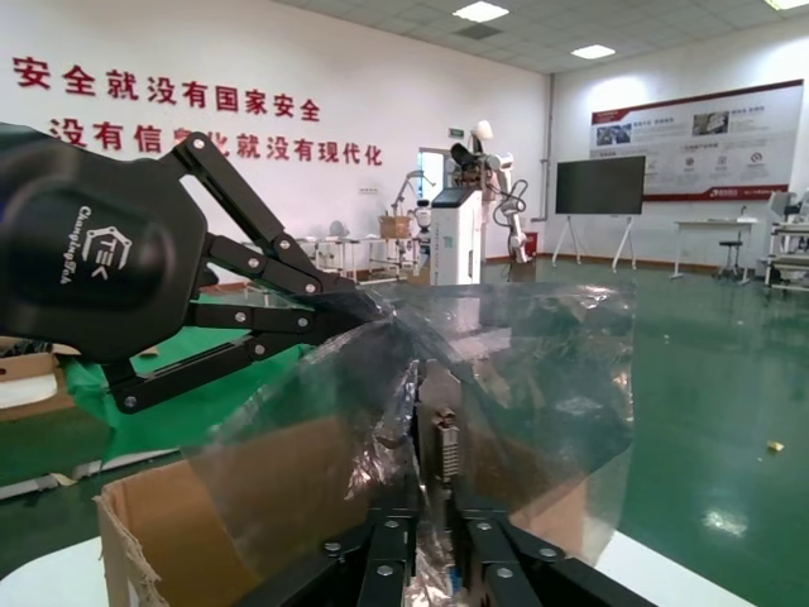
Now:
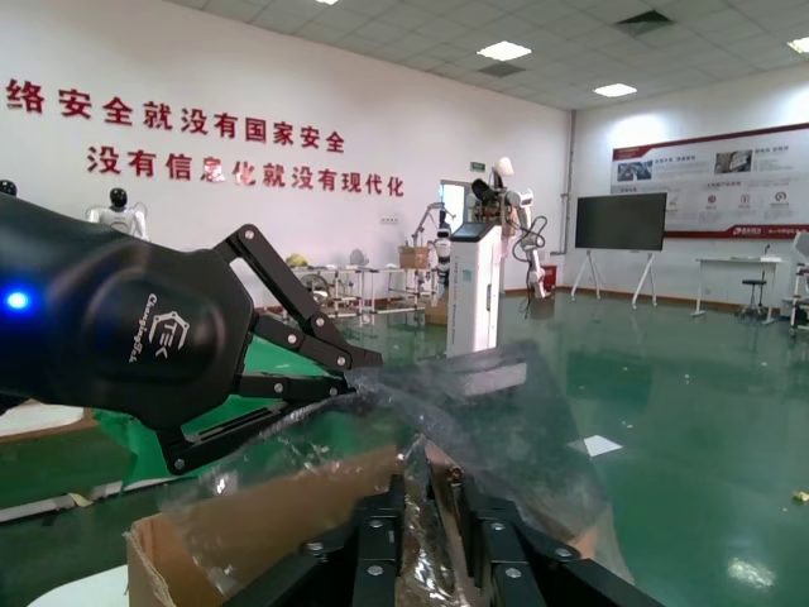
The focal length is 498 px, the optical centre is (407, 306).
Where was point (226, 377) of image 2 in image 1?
[179, 304]
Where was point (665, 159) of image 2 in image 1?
[643, 122]
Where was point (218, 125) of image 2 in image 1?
[186, 94]
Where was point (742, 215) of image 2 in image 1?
[719, 177]
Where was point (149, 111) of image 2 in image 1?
[113, 81]
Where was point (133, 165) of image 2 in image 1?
[99, 137]
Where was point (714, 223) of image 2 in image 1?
[692, 185]
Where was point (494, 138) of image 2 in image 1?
[473, 103]
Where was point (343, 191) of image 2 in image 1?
[320, 161]
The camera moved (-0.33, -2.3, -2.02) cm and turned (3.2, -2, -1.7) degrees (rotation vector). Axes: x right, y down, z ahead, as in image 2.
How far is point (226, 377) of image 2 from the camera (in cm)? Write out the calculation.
In image 1: (179, 304)
Lens distortion: small
Without the rotation = (179, 304) rotated by (-3.2, 2, 1.7) degrees = (199, 325)
Parallax in y = 325 − 377 = -52 px
Pixels from centre = 325 − 306 = 19 px
Depth = (focal length × move down − pixels from centre × move ahead) / parallax = (498 × (-2.3) − 19 × (-2.02)) / (-52) = (-1145.4 − (-38.38)) / (-52) = -1107.02 / (-52) = 21.3 cm
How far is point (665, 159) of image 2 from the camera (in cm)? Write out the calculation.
In image 1: (643, 122)
Lens distortion: small
Without the rotation = (643, 122) rotated by (-3.2, 2, 1.7) degrees = (665, 157)
Parallax in y = 157 − 159 = -2 px, too small to triangulate
Estimated depth ≈ 663.7 cm
